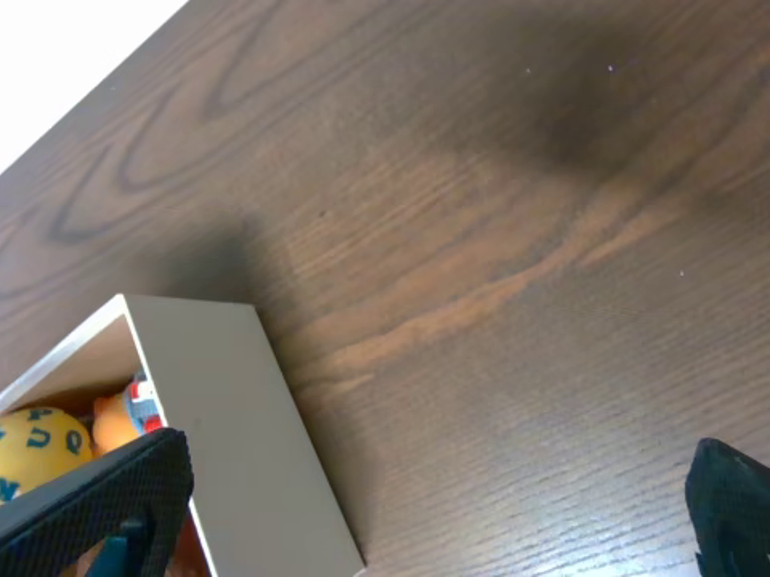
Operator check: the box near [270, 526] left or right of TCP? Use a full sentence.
The side of the gripper that the box near [270, 526] is on is the left.

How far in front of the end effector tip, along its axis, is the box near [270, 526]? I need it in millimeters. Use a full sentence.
The approach-axis offset between the TCP and the box near [270, 526] is 116 mm.

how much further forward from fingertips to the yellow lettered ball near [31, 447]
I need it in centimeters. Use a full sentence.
The gripper's remaining advance to be level with the yellow lettered ball near [31, 447] is 15.7 cm.

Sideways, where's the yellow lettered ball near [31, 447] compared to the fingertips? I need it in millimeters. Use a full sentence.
Lining my fingers up with the yellow lettered ball near [31, 447] takes a sideways move of 230 mm to the left.

